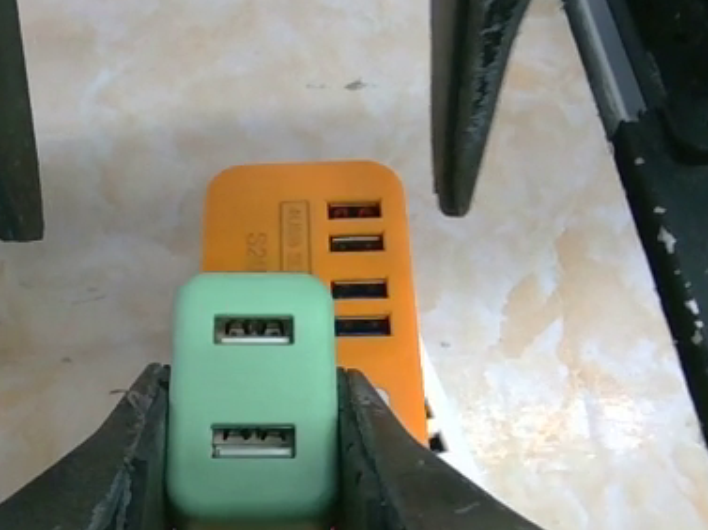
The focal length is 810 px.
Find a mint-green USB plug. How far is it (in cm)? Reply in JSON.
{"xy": [252, 393], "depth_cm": 12.1}
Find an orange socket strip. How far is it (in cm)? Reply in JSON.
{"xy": [301, 218], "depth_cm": 19.0}
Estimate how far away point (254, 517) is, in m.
0.114
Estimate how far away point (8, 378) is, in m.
0.253
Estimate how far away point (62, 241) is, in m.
0.276
